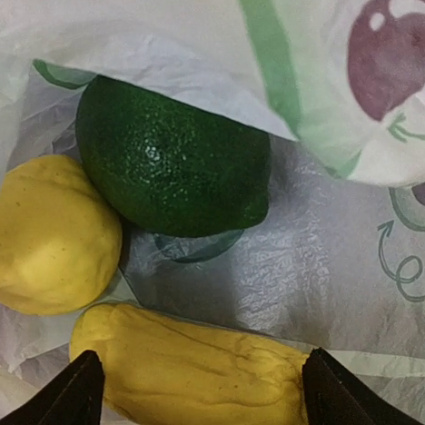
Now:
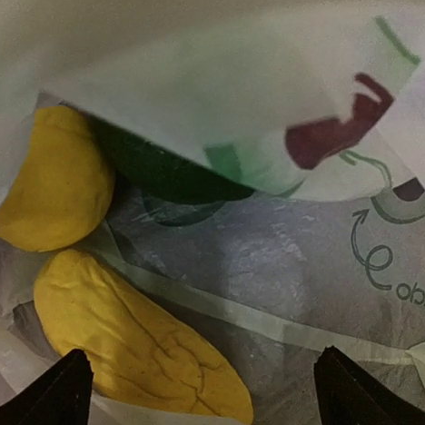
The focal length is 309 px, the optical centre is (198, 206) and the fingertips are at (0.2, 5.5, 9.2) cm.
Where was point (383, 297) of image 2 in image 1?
[417, 309]
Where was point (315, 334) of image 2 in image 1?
[351, 358]
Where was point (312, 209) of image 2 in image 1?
[337, 228]
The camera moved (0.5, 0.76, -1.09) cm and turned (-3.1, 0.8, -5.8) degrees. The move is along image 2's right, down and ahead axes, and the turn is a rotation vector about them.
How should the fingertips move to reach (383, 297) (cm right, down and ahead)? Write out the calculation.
In image 1: (417, 309)
Lens distortion: too large to triangulate
Estimated depth ~ 13.2 cm
Right of the camera ~ 9.3 cm
Down from the camera ~ 4.6 cm
From the fingertips = (right, down, depth) - fingertips = (9.3, 4.6, 13.2) - (0.2, 5.5, 9.2) = (9.1, -0.9, 4.0) cm
Between the fingers? no
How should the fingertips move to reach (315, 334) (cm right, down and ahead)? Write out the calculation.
In image 1: (351, 358)
Lens distortion: too large to triangulate
Estimated depth ~ 13.5 cm
Right of the camera ~ 5.7 cm
Down from the camera ~ 6.3 cm
From the fingertips = (right, down, depth) - fingertips = (5.7, 6.3, 13.5) - (0.2, 5.5, 9.2) = (5.5, 0.8, 4.3) cm
Between the fingers? no
